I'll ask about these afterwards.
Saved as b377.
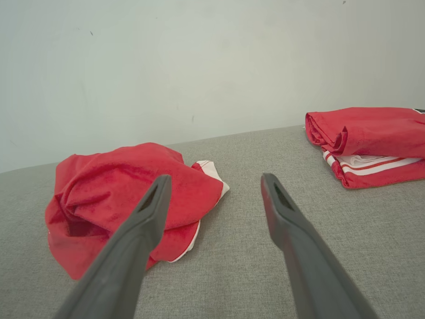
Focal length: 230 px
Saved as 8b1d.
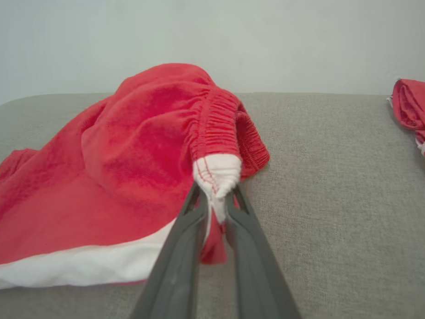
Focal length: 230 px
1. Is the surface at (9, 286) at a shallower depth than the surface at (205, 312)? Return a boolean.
false
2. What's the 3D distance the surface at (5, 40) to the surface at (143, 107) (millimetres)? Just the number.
846
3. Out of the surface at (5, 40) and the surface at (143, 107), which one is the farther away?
surface at (5, 40)
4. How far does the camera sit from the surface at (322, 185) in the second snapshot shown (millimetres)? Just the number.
186
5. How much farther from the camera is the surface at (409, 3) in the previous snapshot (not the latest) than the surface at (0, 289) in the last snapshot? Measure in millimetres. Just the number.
312
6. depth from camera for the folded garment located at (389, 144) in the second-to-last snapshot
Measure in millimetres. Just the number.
245
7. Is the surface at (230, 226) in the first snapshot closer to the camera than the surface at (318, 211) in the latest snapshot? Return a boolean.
false
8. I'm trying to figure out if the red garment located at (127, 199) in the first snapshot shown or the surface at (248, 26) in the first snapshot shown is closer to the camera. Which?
red garment located at (127, 199) in the first snapshot shown
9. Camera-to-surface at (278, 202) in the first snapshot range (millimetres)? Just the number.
89
